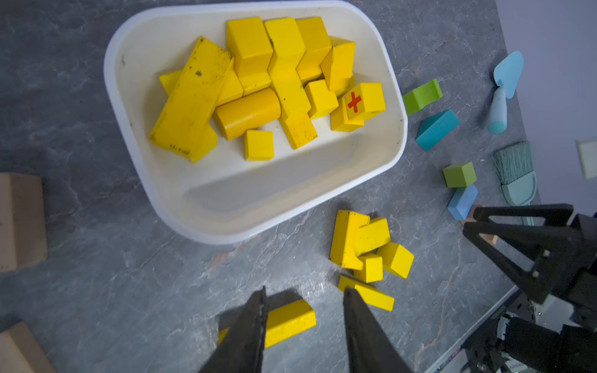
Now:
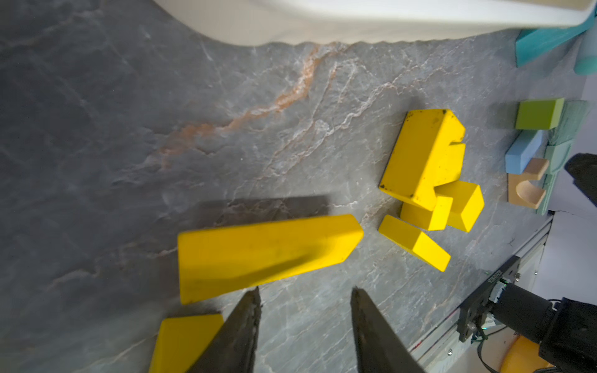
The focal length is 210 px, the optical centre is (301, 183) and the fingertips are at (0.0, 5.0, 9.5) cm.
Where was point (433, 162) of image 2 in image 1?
[351, 241]
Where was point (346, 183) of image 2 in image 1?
[304, 262]
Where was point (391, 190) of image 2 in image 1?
[333, 261]
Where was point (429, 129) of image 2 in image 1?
[344, 223]
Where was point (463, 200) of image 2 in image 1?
[390, 256]
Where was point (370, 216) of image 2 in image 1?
[329, 279]
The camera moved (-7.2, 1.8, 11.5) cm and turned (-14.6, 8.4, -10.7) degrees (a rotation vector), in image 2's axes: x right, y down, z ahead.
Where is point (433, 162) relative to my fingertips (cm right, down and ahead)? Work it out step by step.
Match in image 1: (351, 241)
Lens distortion: small
Corrected for the turn = (351, 241) rotated by (14.6, -8.4, 10.7) degrees = (312, 191)
Shift in x = 312 - 433 = -121 px
Pixels from centre = 312 - 301 = 11 px
Depth = (focal length * move right - pixels from centre * move ahead) / shift = (210 * (-7.2) - 11 * 11.5) / (-121) = (-1512 - 126.5) / (-121) = -1638.5 / (-121) = 13.5 cm
Right of the camera = (x - centre x) * depth / focal length = (433 - 301) * 13.5 / 210 = 8.5 cm
Down from the camera = (y - centre y) * depth / focal length = (162 - 183) * 13.5 / 210 = -1.4 cm
From the fingertips = (right, down, depth) - fingertips = (8.5, -1.4, 13.5) - (0.0, 5.0, 9.5) = (8.5, -6.4, 4.0) cm
Would the fingertips close on that exact spot? no
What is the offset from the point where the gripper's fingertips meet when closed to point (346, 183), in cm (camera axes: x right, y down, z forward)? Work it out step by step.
Match in image 1: (304, 262)
Lens distortion: small
Corrected for the turn = (304, 262) rotated by (14.6, -8.4, 10.7) degrees = (265, 202)
Shift in x = 265 - 346 = -81 px
Pixels from centre = 265 - 301 = -36 px
Depth = (focal length * move right - pixels from centre * move ahead) / shift = (210 * (-7.2) - (-36) * 11.5) / (-81) = (-1512 - (-414)) / (-81) = -1098 / (-81) = 13.6 cm
Right of the camera = (x - centre x) * depth / focal length = (346 - 301) * 13.6 / 210 = 2.9 cm
Down from the camera = (y - centre y) * depth / focal length = (183 - 183) * 13.6 / 210 = 0.0 cm
From the fingertips = (right, down, depth) - fingertips = (2.9, 0.0, 13.6) - (0.0, 5.0, 9.5) = (2.9, -5.0, 4.1) cm
Would the fingertips close on that exact spot? no
